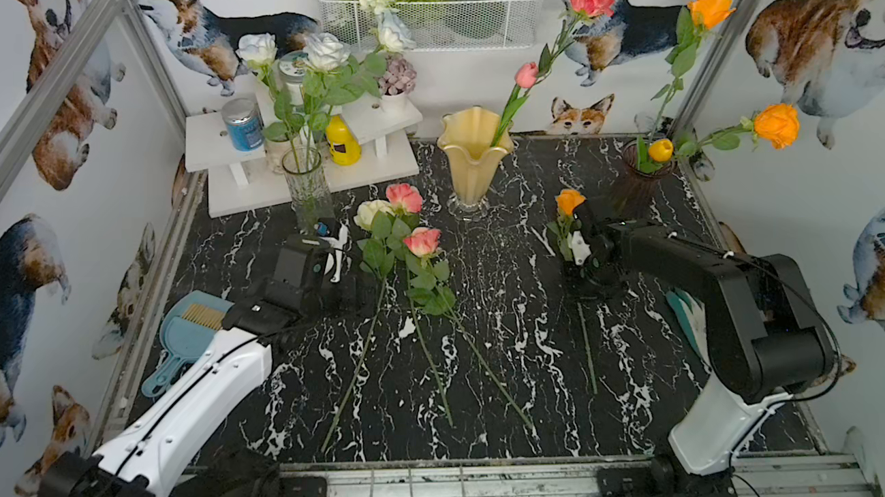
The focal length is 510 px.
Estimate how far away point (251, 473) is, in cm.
64.3
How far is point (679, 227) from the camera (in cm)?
108.5
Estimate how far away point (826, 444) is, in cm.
85.1
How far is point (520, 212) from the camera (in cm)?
110.6
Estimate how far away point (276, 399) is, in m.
0.852
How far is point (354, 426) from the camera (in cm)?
82.7
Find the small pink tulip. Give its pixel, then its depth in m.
(524, 75), 0.887 m
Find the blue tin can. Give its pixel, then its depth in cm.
(242, 116), 95.3 cm
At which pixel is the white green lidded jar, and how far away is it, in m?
(291, 65), 0.919 m
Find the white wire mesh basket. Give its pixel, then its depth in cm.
(480, 7), 86.3 cm
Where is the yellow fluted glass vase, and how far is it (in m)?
(477, 140), 1.017 m
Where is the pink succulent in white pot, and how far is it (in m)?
(399, 79), 0.996 m
